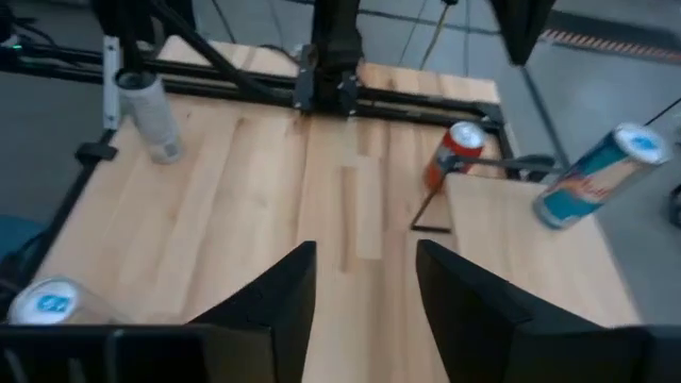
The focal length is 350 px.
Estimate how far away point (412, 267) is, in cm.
53.4
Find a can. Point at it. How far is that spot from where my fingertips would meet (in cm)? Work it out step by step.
Where the fingertips would meet: at (372, 253), depth: about 10.9 cm
Can: at (632, 150), depth: about 32.6 cm
Ahead = object depth - fingertip depth = 32.6 - 10.9 = 21.7 cm
Right of the fingertips: about 26.9 cm
Down from the fingertips: about -6.0 cm
Distance = sqrt(ahead^2 + right^2 + down^2) = sqrt(21.7^2 + 26.9^2 + (-6.0)^2) = 35.1 cm
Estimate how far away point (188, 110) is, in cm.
65.3
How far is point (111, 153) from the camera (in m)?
0.569
